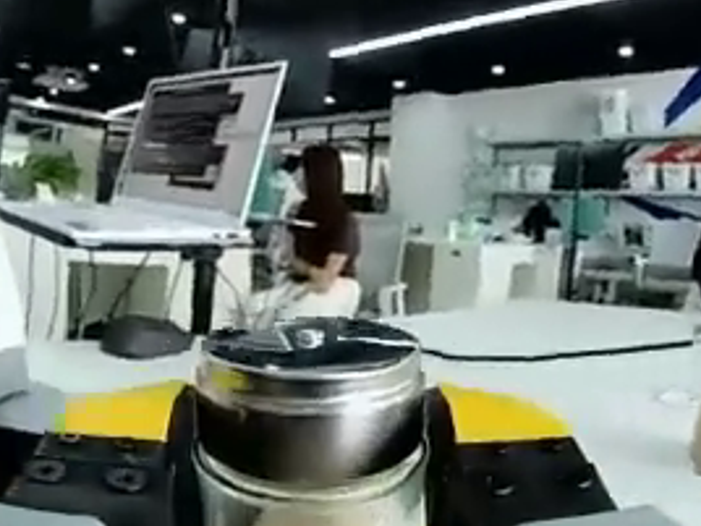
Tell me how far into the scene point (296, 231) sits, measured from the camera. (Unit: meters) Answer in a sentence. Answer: Relative to the camera, point (296, 231) sits at a depth of 2.453 m.
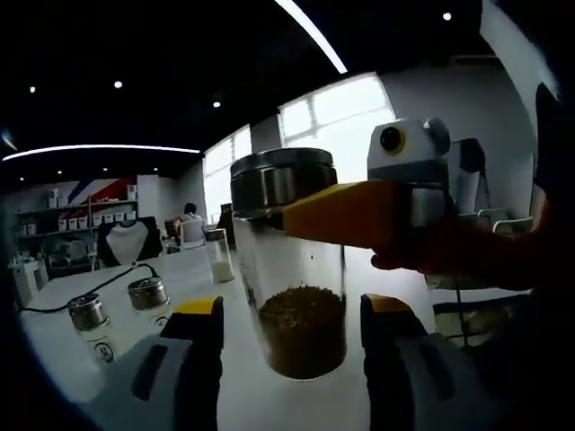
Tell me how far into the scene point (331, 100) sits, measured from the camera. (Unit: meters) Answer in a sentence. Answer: Relative to the camera, point (331, 100) sits at a depth of 2.328 m.
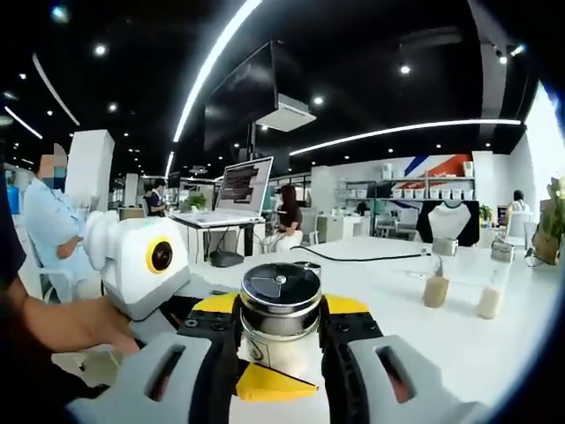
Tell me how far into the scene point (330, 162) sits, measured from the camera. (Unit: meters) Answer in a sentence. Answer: Relative to the camera, point (330, 162) sits at a depth of 6.042 m.
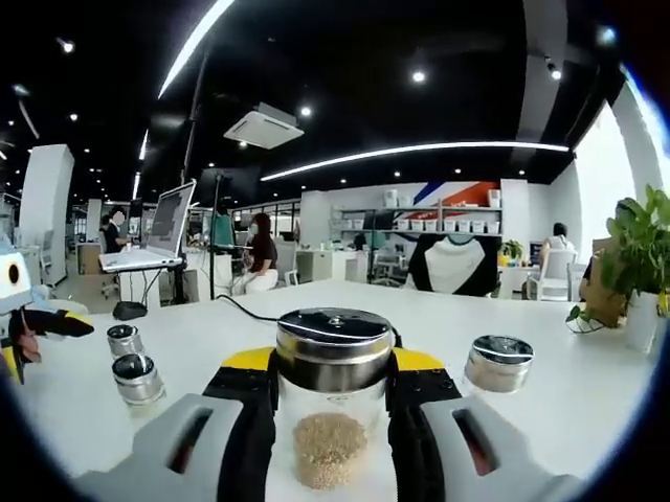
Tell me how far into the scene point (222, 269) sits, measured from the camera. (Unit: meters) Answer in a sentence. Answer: Relative to the camera, point (222, 269) sits at a depth of 1.965 m.
